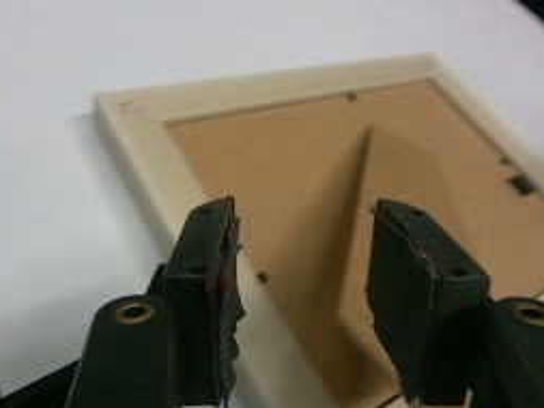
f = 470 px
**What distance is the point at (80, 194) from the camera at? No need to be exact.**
The depth is 20 centimeters.

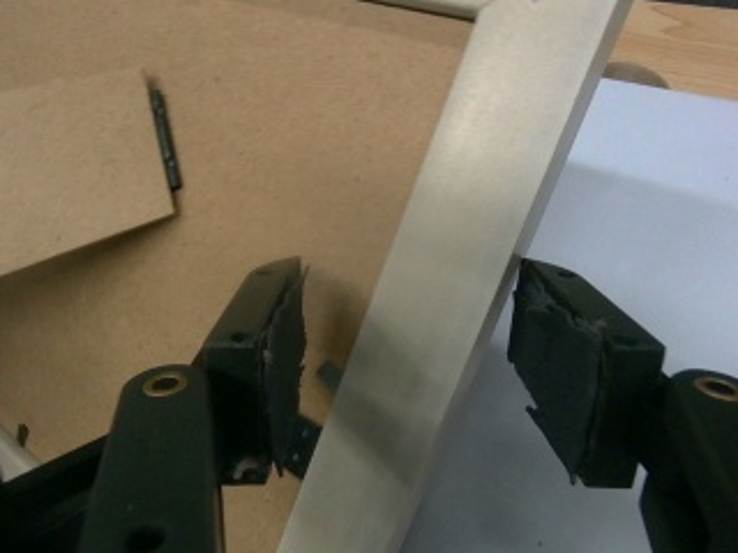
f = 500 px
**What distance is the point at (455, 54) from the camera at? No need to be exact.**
The depth is 9 centimeters.

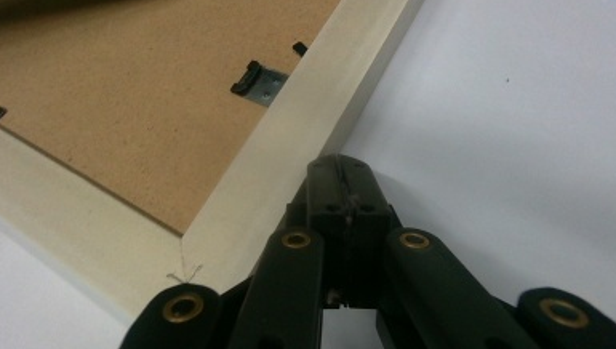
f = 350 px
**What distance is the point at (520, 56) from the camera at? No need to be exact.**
The depth is 13 centimeters.

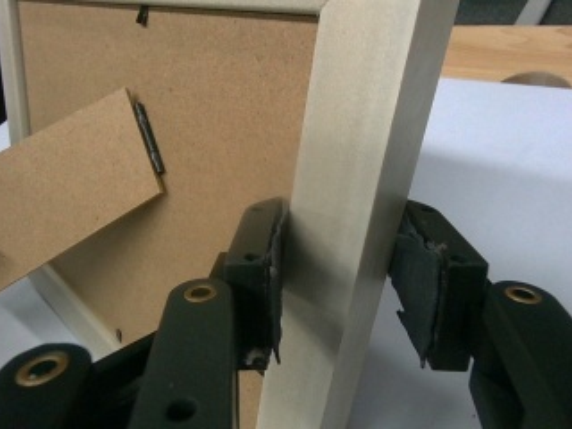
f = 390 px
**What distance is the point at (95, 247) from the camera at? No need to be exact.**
The depth is 21 centimeters.

